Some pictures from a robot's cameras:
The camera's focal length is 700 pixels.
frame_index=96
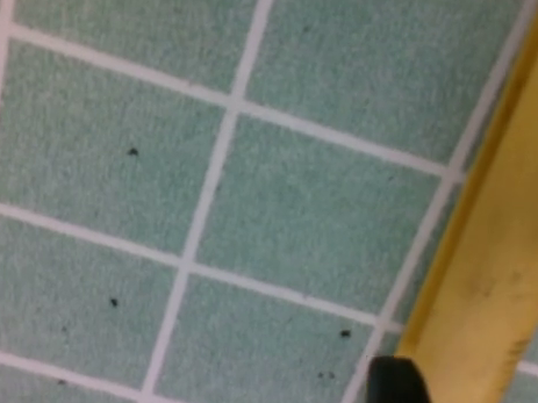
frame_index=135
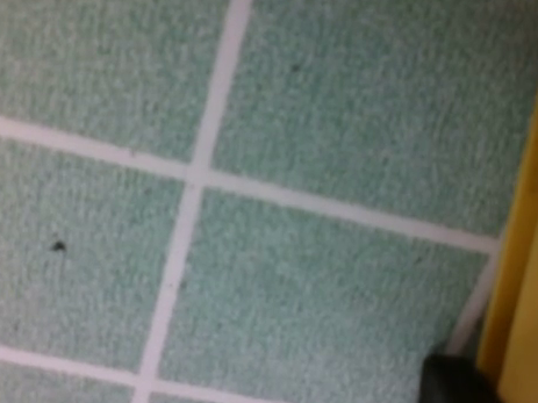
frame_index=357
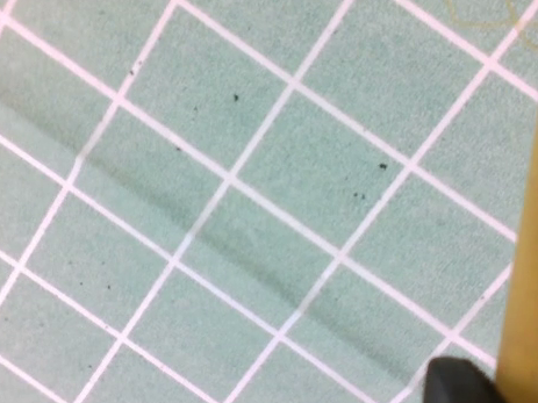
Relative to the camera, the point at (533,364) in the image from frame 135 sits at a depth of 0.092 m.
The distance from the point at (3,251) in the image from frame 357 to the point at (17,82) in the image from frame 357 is 0.066 m.
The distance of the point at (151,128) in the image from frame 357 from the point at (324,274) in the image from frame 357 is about 0.081 m.
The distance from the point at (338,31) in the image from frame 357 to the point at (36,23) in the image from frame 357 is 0.105 m.
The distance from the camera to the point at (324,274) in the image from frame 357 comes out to 0.252 m.
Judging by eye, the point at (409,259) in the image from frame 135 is 0.110 m from the camera.
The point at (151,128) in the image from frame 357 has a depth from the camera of 0.250 m.
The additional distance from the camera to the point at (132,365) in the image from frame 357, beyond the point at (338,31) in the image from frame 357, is 0.044 m.
